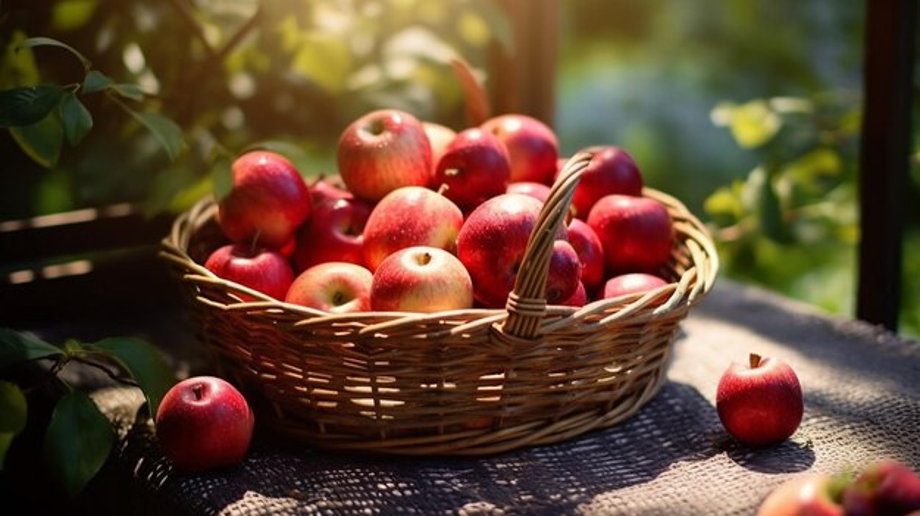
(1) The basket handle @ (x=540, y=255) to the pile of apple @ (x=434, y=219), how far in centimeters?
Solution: The straight-line distance between the basket handle @ (x=540, y=255) and the pile of apple @ (x=434, y=219) is 17.0 centimetres.
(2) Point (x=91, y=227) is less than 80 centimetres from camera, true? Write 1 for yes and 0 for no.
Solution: 0
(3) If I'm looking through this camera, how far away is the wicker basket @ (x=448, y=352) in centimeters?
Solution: The z-distance from the camera to the wicker basket @ (x=448, y=352) is 109.5 centimetres.
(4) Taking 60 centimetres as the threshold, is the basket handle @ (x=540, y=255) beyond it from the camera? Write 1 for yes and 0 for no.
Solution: 1
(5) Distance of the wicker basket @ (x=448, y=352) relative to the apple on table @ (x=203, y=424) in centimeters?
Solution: The estimated distance from the wicker basket @ (x=448, y=352) to the apple on table @ (x=203, y=424) is 18.4 centimetres.
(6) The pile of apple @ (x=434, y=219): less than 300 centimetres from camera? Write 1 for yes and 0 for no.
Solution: 1
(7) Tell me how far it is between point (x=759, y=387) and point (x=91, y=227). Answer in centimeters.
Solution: Straight-line distance, point (x=759, y=387) to point (x=91, y=227): 71.7 centimetres.
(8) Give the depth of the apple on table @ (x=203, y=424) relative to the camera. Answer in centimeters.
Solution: Measured from the camera, the apple on table @ (x=203, y=424) is 110.7 centimetres away.
